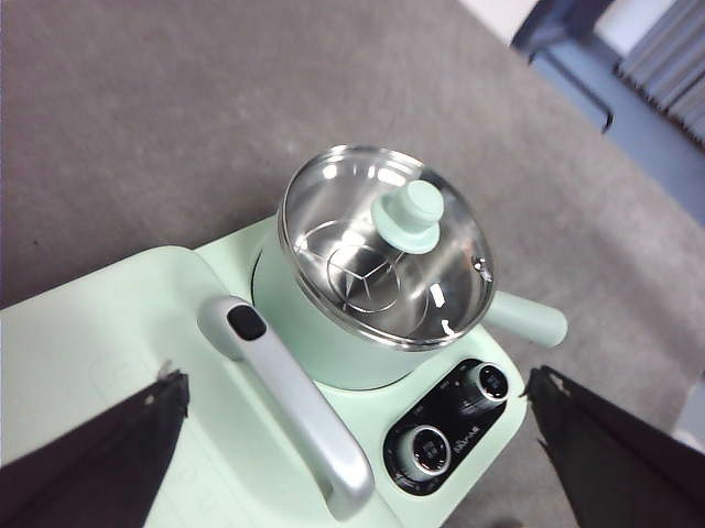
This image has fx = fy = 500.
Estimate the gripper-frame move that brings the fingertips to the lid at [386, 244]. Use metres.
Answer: Right 0.016 metres, down 0.033 metres, forward 0.210 metres
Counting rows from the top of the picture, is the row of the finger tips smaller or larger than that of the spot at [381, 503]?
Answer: Smaller
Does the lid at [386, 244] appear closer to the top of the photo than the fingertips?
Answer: Yes
